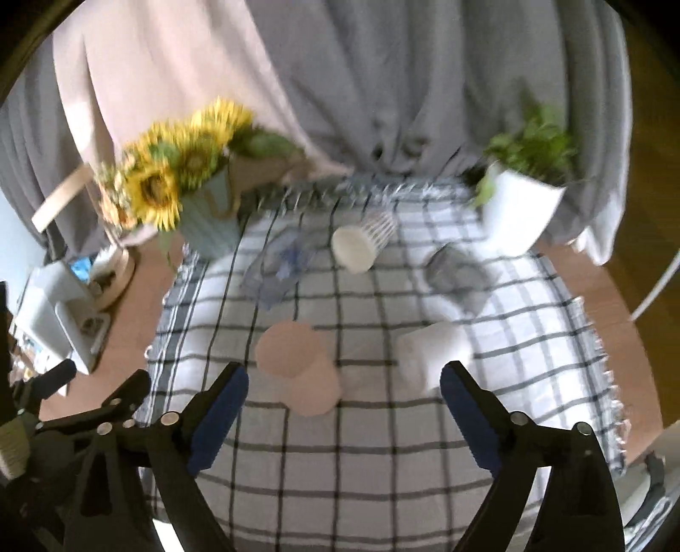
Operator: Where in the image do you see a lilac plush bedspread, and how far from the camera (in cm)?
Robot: There isn't a lilac plush bedspread in this view.
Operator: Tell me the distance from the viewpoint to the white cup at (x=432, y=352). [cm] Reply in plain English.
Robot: I'd estimate 24.0 cm.
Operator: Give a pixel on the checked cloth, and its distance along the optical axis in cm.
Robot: (x=340, y=467), 23.2 cm
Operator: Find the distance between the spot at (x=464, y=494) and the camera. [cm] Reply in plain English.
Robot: About 19.3 cm.
